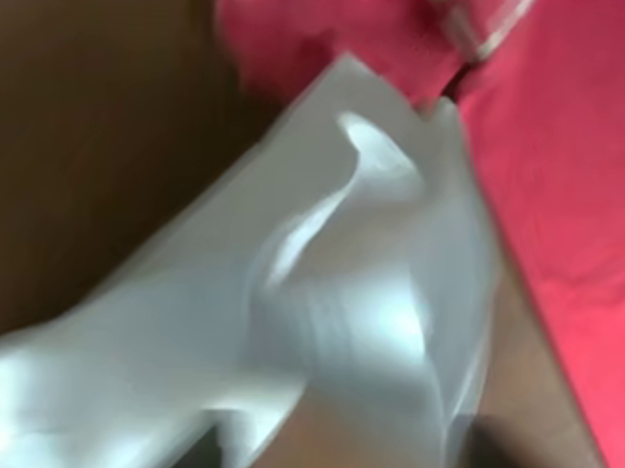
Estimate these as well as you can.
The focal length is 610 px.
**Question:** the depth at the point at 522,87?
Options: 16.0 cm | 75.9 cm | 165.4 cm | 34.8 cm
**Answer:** 34.8 cm

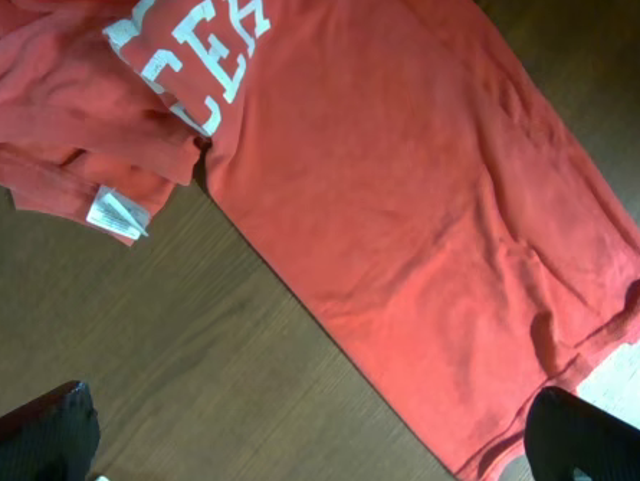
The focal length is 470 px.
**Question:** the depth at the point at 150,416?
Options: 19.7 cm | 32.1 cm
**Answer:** 32.1 cm

